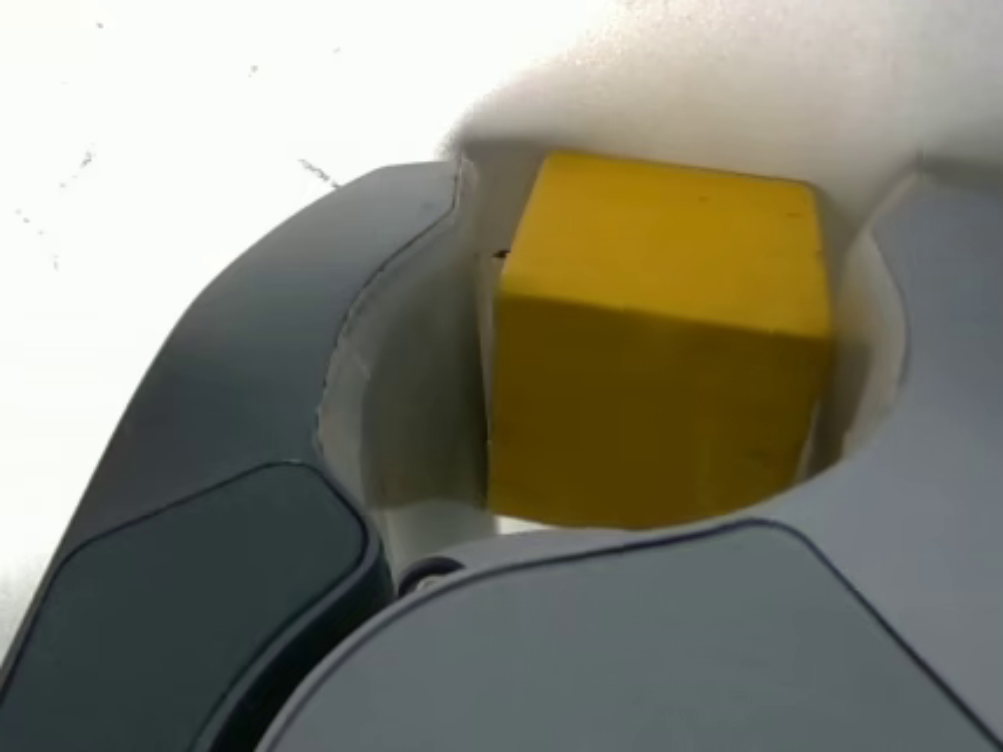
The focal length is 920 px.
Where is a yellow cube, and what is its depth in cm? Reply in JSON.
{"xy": [659, 345], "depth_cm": 11.1}
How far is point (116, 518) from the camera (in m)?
0.07
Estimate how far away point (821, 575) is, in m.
0.06
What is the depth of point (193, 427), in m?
0.08
